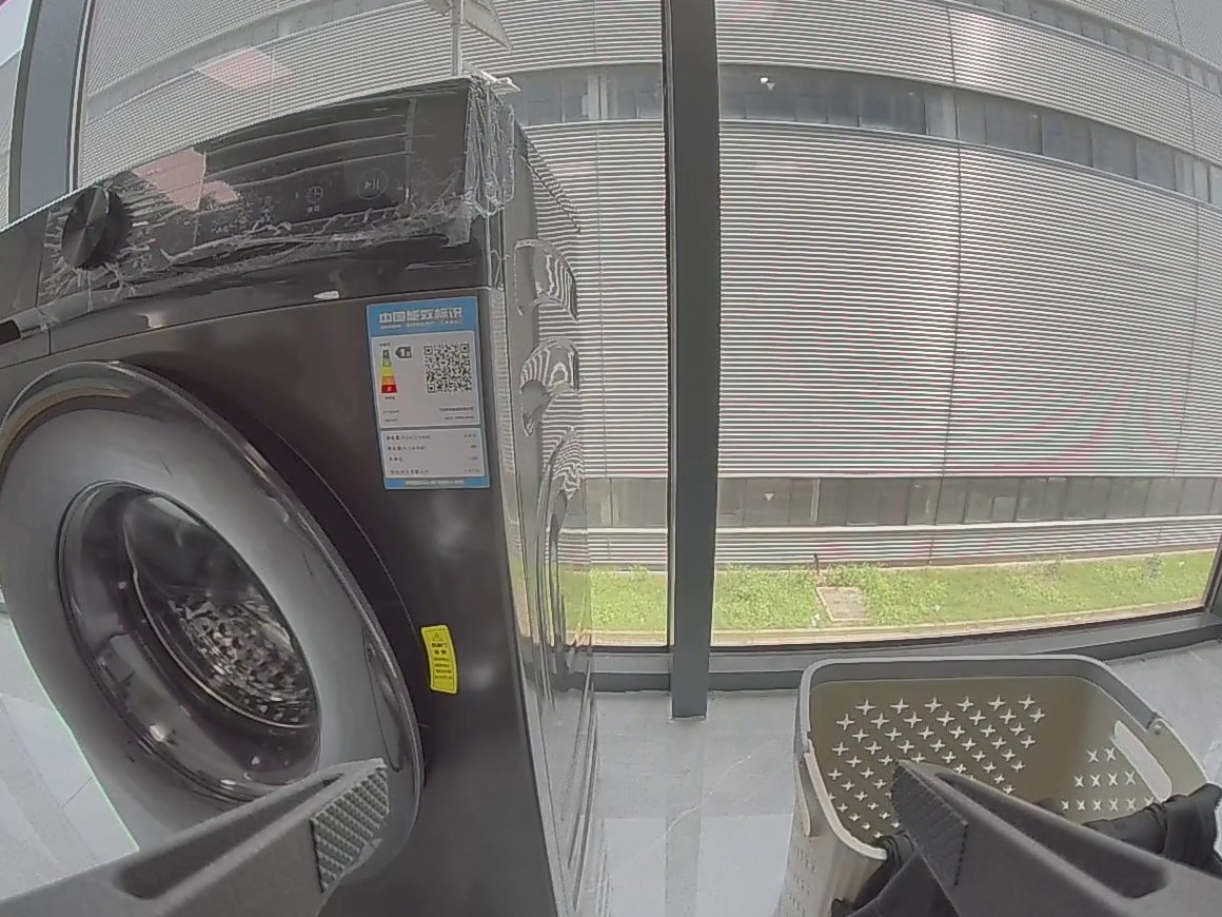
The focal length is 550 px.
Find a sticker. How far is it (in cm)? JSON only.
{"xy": [424, 343], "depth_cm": 29.0}
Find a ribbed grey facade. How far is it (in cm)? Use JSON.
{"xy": [992, 326], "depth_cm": 88.4}
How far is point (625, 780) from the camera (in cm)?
82.6
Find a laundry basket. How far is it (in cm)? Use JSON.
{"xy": [1056, 730], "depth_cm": 51.0}
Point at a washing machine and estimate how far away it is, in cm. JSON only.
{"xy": [269, 376], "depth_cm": 29.7}
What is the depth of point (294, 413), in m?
0.304
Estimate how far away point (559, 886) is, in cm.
44.8
